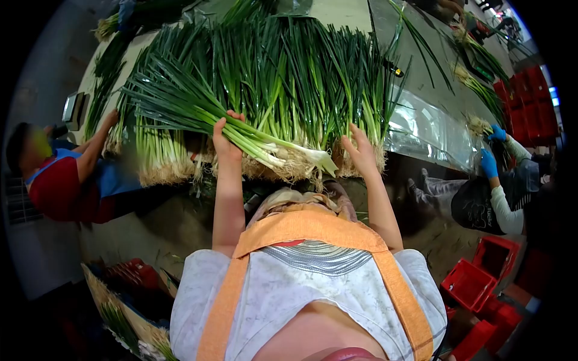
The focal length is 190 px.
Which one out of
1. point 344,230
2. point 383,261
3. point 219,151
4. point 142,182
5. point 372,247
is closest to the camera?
point 383,261

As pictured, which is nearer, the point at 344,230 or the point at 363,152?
the point at 344,230

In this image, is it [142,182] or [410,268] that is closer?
[410,268]

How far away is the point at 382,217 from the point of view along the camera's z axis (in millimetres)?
388

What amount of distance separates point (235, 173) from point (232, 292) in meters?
0.27

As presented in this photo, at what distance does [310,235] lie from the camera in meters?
0.25

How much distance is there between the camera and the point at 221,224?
0.38 meters

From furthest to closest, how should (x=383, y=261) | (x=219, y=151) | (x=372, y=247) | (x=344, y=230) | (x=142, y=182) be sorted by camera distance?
(x=142, y=182), (x=219, y=151), (x=344, y=230), (x=372, y=247), (x=383, y=261)

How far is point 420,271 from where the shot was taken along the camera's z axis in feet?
0.72

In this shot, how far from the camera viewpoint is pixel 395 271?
19.9 cm

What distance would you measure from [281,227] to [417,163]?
156.3 cm

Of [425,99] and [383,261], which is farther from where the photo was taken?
[425,99]

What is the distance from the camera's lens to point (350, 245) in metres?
0.24

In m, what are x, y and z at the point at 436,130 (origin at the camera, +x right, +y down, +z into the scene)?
(0.656, -0.212, 0.583)

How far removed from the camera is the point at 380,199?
0.40 metres

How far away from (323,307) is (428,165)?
5.349ft

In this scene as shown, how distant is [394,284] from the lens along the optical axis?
18.3 centimetres

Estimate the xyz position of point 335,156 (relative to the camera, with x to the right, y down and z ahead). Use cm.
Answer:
(16.6, -7.3, 59.0)

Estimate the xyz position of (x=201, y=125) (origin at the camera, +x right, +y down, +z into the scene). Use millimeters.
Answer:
(-191, -124, 387)

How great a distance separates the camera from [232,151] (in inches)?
15.78

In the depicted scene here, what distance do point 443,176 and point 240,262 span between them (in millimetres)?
1835

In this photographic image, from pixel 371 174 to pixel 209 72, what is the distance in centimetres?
69.7

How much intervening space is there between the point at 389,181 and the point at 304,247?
4.843 ft
